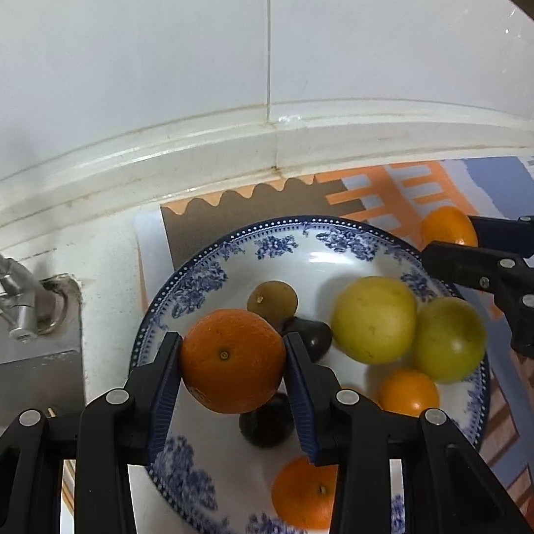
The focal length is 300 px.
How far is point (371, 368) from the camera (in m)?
0.15
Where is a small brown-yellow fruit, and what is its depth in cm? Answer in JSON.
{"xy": [271, 301], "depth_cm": 16.3}
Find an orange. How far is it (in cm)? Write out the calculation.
Pixel: (233, 360)
Edge pixels: (180, 354), (282, 368)
Apparent size = √((282 - 180)² + (368 - 354)²) = 103 px
Real size ≈ 3.6 cm
Depth = focal length · real size / apparent size = 300 · 3.6 / 103 = 10.5 cm
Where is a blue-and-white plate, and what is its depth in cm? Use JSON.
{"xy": [186, 294], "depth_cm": 18.3}
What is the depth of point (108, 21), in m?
0.14
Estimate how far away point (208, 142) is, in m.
0.23
